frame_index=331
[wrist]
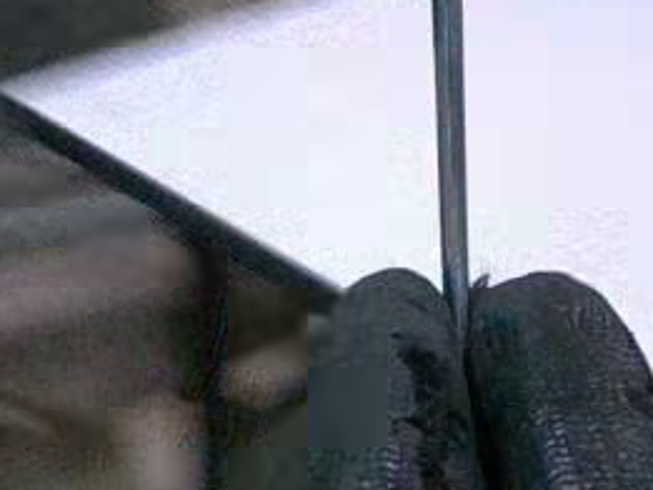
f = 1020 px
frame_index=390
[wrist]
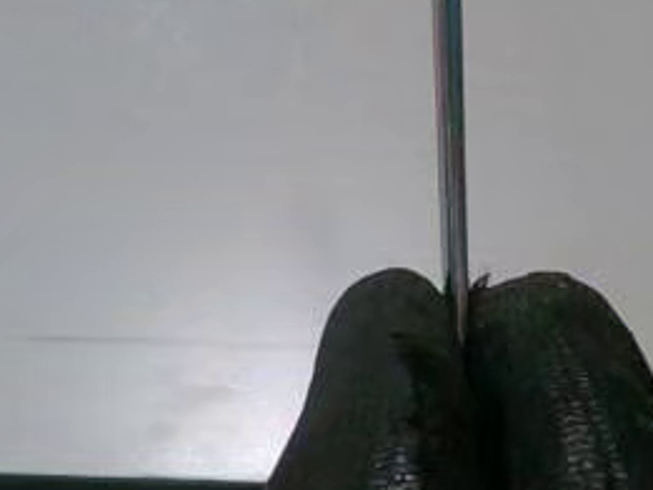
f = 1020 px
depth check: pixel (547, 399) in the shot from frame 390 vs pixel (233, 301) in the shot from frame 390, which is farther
pixel (233, 301) in the shot from frame 390
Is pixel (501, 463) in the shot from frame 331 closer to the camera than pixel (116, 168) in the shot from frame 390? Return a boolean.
True
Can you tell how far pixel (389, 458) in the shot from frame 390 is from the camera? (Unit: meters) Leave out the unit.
0.065
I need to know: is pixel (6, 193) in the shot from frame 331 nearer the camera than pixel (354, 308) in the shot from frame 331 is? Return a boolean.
False
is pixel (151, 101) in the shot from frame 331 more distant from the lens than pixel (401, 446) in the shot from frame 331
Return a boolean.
True
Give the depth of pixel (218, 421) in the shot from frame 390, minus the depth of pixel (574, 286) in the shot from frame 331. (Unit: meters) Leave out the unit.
0.149
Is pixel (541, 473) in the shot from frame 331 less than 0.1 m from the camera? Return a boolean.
True
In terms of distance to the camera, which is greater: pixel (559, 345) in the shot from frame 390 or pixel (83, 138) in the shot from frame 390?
pixel (83, 138) in the shot from frame 390
